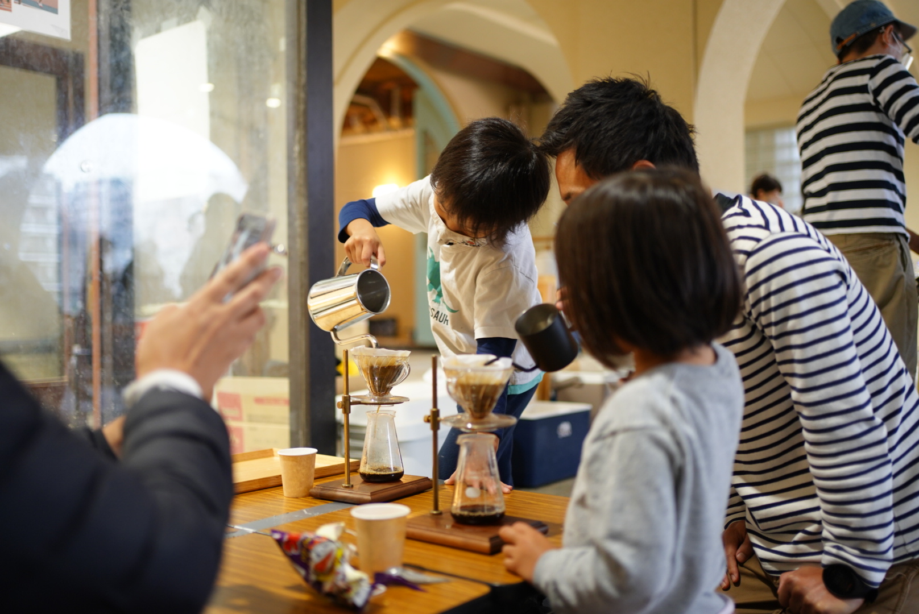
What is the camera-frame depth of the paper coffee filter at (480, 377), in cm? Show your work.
Edge pixels: (456, 375), (510, 376)
Physical size parallel to the image plane ~ 7.9 cm
Size in the image = sqrt((510 - 456)**2 + (376 - 375)**2) = 54 px
Focal length ~ 740 px
Distance from the camera = focal length * physical size / size in the image = 740 * 7.9 / 54 = 108.3 cm
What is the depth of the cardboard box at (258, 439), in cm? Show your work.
Edge pixels: (230, 438), (289, 430)
Physical size parallel to the image plane ~ 23.1 cm
Size in the image = sqrt((289 - 230)**2 + (438 - 430)**2) = 60 px
Distance from the camera = focal length * physical size / size in the image = 740 * 23.1 / 60 = 284.9 cm
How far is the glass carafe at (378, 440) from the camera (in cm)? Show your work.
Edge pixels: (378, 407), (378, 482)
Physical size parallel to the image plane ~ 14.2 cm
Size in the image = 482 - 407 = 75 px
Distance from the camera = focal length * physical size / size in the image = 740 * 14.2 / 75 = 140.1 cm
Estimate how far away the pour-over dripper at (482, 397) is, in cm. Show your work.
Edge pixels: (478, 354), (478, 431)
Physical size parallel to the image plane ~ 11.3 cm
Size in the image = 431 - 354 = 77 px
Distance from the camera = focal length * physical size / size in the image = 740 * 11.3 / 77 = 108.6 cm
